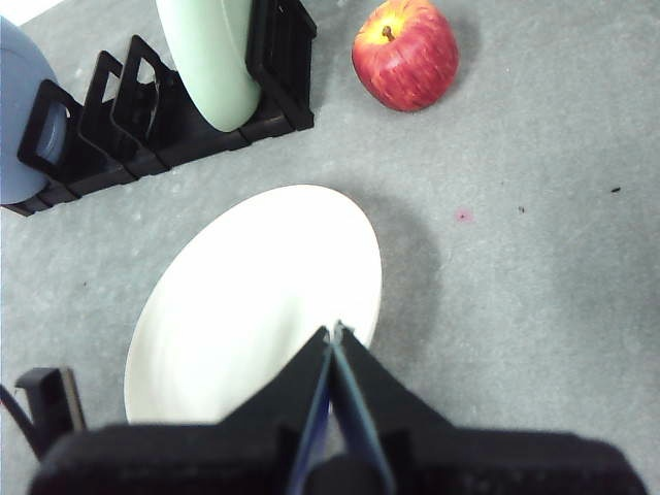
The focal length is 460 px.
Operator: To get my fingers lined up with the red apple @ <404, 54>, which way and how far do I move sideways? Use cm. Answer in JSON. Count right as positive.
Robot: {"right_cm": 4.5}
Operator: What's the hand-relative offset to the rack @ <156, 124>? Use cm. Answer in JSON. Positive means right and down and forward.
Robot: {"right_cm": -18.6, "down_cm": -1.6, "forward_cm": 37.7}
Operator: Whether the plate @ <259, 299> is to the gripper's right. Answer in JSON.
Robot: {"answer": false}
Operator: If the hand keeps moving straight where it points, how far until the fingertips are level with the plate @ <259, 299>? Use cm. Answer in JSON.
Robot: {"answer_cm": 21.1}
Operator: How far to go forward till I'm level with the red apple @ <404, 54>? Use cm. Answer in JSON.
Robot: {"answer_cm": 22.2}
